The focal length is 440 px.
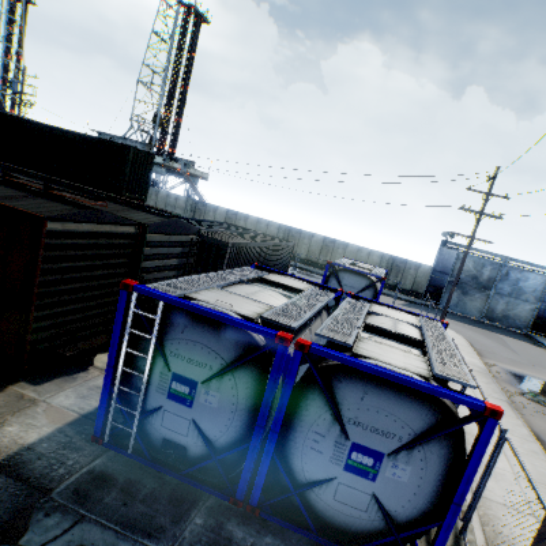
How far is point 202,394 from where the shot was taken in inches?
271

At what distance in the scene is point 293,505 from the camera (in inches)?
270

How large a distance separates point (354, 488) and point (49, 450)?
199 inches

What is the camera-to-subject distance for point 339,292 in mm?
12751

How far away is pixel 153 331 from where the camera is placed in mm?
7104

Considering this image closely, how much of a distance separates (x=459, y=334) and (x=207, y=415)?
27670mm

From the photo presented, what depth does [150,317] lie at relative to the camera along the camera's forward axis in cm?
730

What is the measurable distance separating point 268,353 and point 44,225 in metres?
4.92

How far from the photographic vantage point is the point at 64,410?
8.29 metres

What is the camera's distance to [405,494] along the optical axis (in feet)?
20.2

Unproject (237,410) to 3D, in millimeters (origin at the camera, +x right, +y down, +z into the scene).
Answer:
(-577, 2249, 6861)

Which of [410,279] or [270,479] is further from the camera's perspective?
[410,279]

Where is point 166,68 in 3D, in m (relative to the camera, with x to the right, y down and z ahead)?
(-13.29, -25.08, 56.89)

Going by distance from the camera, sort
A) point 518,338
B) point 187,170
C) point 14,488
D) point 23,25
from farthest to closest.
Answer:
point 23,25 → point 187,170 → point 518,338 → point 14,488

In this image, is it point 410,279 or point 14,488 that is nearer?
point 14,488

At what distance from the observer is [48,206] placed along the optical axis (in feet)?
29.7

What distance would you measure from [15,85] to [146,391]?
35200 millimetres

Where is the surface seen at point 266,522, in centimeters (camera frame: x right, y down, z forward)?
(-11, 403, 667)

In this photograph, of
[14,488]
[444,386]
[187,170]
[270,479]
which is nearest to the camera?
[14,488]

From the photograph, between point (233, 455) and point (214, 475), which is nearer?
point (233, 455)

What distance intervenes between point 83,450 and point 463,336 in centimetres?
2802

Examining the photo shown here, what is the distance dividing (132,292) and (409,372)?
15.1 feet

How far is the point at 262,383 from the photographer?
6.83m
